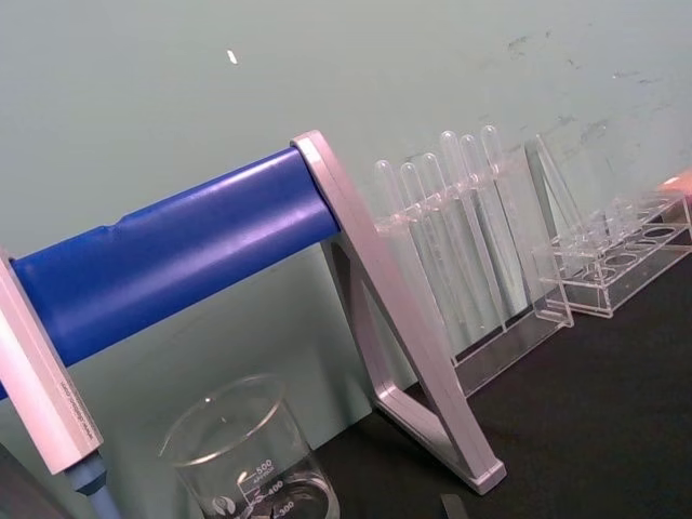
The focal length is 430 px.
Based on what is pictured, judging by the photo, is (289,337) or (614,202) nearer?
(289,337)

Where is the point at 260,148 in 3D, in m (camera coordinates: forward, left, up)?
(0.433, 0.089, 0.106)

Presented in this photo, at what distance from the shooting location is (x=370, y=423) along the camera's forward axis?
0.449m

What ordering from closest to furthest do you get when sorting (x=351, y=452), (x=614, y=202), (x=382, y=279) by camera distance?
(x=382, y=279)
(x=351, y=452)
(x=614, y=202)

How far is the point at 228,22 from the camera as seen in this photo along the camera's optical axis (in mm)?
413

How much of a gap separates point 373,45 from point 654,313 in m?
0.414

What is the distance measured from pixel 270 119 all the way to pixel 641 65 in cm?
57.4

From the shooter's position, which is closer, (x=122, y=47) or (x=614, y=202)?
(x=122, y=47)

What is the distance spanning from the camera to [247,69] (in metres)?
0.424

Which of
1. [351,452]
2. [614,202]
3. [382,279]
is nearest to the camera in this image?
[382,279]

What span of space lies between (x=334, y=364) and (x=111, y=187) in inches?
11.24

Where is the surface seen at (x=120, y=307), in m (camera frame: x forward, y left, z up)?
(0.244, 0.131, -0.031)

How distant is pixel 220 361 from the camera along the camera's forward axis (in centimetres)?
42.3

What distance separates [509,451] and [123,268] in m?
0.331

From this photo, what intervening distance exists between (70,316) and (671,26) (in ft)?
2.821

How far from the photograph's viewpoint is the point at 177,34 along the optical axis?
397mm

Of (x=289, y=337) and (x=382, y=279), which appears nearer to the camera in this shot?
(x=382, y=279)

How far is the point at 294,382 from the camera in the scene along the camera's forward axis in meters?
0.456

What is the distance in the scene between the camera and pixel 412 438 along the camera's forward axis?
1.356 ft

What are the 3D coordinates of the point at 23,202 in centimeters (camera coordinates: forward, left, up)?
(36.4, 28.0, 4.3)

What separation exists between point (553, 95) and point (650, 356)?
0.357 meters

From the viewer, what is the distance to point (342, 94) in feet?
1.517

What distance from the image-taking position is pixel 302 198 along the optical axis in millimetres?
288
